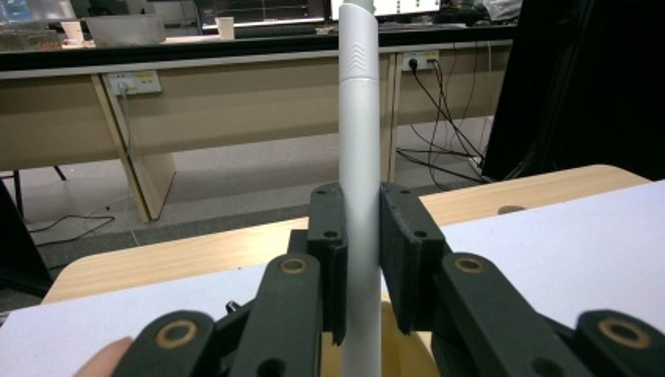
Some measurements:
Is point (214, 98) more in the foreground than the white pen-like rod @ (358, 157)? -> no
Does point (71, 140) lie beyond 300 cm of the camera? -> no
